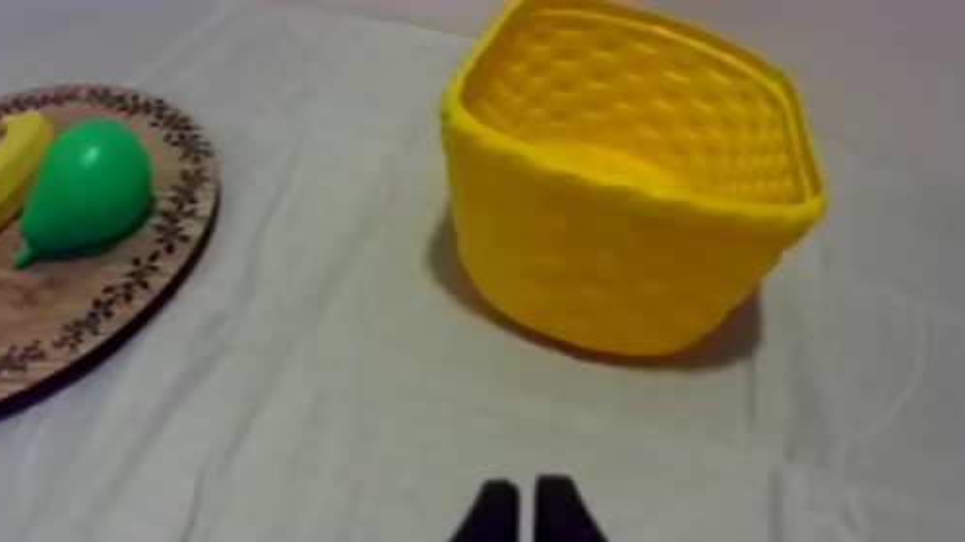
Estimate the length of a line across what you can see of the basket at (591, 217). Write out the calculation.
Physical size ≈ 16.1 cm
Edges: (442, 112), (787, 246)
Size in pixels = √((787 - 442)² + (246 - 112)²) = 370 px
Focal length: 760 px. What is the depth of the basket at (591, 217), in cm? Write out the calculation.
Depth = focal length × physical size / size in pixels = 760 × 16.1 / 370 = 33.1 cm
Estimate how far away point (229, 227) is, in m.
0.385
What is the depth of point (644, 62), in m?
0.462
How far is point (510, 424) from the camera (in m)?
0.337
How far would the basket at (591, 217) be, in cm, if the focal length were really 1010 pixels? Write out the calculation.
Depth = focal length × physical size / size in pixels = 1010 × 16.1 / 370 = 43.9 cm
